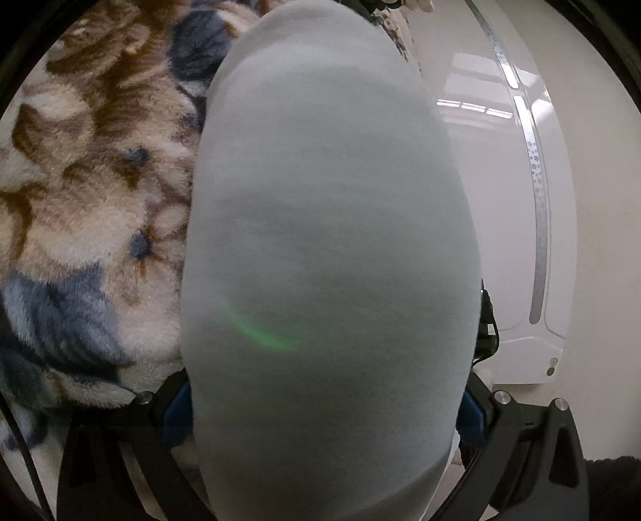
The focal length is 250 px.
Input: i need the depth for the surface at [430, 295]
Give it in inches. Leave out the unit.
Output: 2.6
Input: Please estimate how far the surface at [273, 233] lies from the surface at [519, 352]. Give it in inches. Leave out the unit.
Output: 31.7
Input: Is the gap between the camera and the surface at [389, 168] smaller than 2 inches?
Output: No.
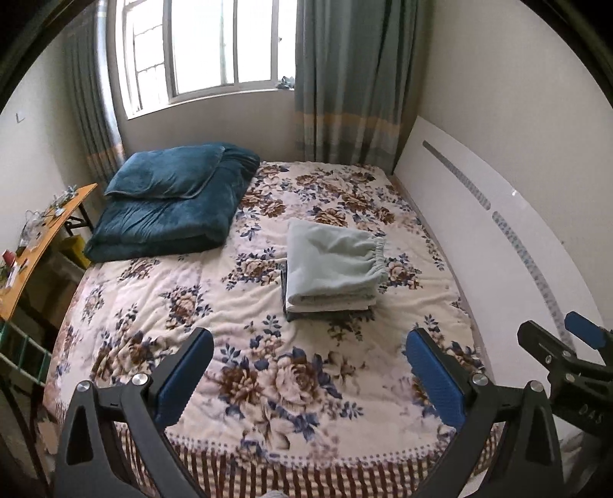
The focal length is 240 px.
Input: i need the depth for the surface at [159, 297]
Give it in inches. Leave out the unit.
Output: 30.1
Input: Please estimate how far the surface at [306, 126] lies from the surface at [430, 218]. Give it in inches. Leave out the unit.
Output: 39.0
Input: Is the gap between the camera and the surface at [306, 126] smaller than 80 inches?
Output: Yes.
